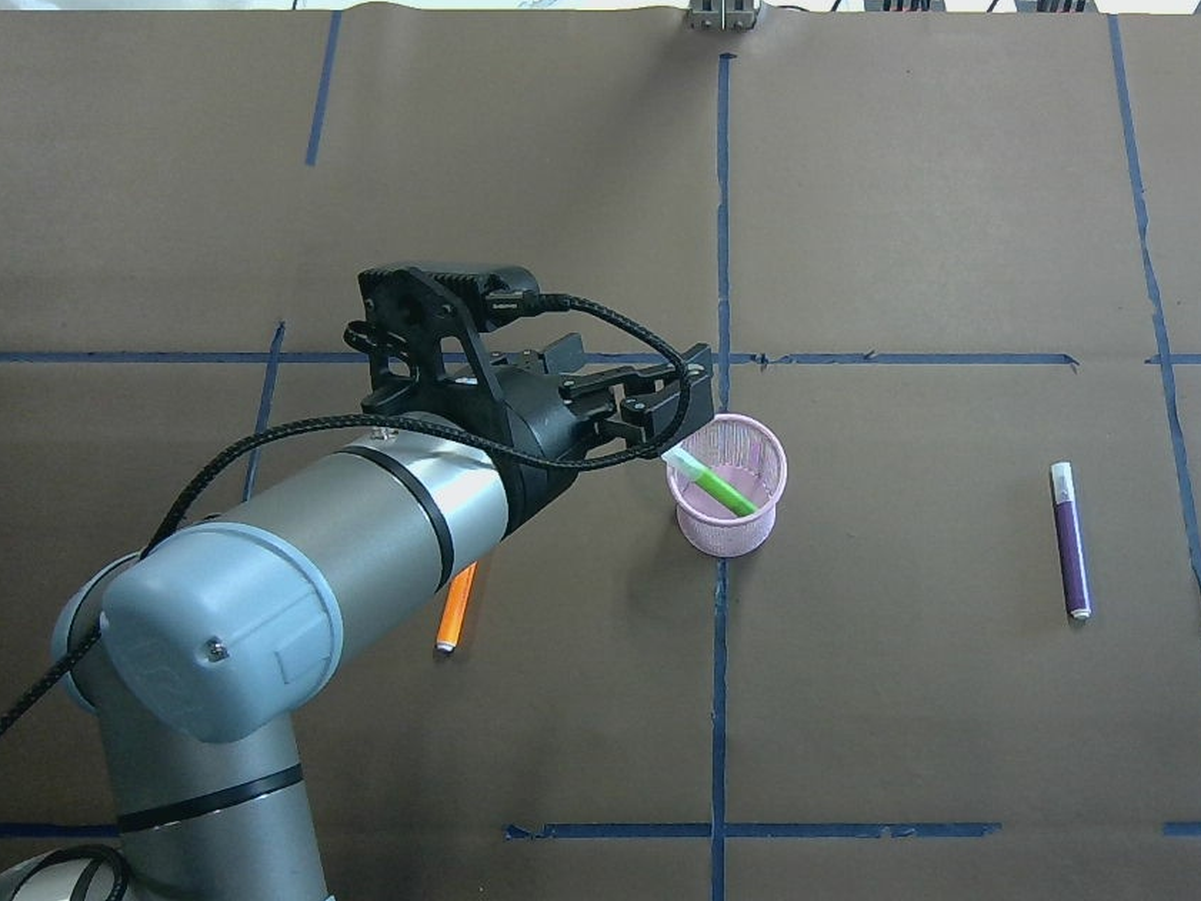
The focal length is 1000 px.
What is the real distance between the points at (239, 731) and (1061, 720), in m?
0.617
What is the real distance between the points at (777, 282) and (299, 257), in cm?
44.6
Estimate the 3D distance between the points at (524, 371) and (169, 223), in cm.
64.8
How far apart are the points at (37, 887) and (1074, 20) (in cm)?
110.1
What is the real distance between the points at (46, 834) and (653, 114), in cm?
79.9
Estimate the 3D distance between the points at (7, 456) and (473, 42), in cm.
58.0
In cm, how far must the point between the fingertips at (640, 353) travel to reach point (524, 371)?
12.4
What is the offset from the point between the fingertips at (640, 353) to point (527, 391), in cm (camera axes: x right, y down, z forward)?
-4.1, 3.4, -12.4
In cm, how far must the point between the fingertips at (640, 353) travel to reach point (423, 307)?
18.5
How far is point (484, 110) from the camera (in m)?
0.987
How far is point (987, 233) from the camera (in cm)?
94.7
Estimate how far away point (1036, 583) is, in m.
0.828
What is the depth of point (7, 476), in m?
0.851
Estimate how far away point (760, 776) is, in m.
0.767
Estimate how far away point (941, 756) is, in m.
0.783
